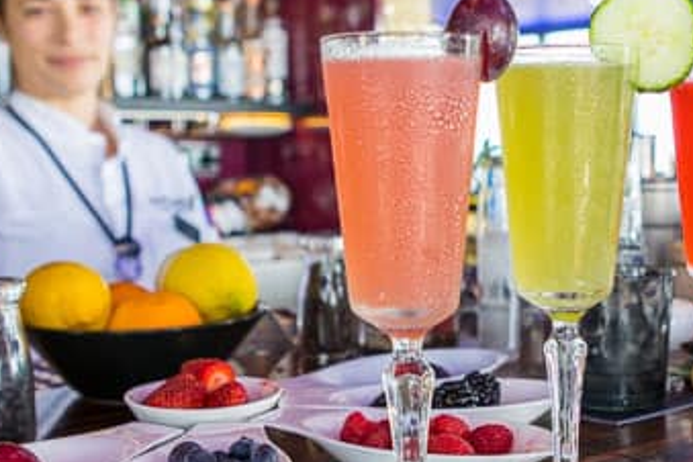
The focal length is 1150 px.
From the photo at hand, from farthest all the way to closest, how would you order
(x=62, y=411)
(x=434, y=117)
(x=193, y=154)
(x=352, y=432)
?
(x=193, y=154)
(x=62, y=411)
(x=352, y=432)
(x=434, y=117)

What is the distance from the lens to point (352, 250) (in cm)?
80

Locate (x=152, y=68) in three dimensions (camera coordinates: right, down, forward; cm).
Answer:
(-55, -47, 341)

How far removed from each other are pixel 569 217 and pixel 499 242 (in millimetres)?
694

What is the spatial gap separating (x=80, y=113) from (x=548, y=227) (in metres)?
2.17

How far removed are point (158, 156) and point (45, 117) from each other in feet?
1.07

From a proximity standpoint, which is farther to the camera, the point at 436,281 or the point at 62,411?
the point at 62,411

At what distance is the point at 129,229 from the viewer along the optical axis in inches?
109

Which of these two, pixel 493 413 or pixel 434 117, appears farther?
pixel 493 413

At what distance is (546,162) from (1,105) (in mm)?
2403

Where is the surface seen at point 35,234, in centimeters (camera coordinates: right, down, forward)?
(-68, 1, 266)

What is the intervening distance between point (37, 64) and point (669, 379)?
6.15ft

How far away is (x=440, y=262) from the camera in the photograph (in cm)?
79

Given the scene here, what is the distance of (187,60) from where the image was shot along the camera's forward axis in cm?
344

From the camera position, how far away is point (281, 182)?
154 inches

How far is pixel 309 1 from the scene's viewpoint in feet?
12.5

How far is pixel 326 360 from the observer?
4.98 ft

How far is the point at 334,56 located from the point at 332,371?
0.56 metres

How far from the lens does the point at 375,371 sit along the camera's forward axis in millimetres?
1271

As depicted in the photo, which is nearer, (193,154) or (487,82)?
(487,82)

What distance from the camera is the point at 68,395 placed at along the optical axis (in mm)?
1454

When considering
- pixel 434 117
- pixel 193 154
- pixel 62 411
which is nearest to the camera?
pixel 434 117

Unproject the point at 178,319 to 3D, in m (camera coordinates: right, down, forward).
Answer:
(-0.19, 0.10, 1.37)
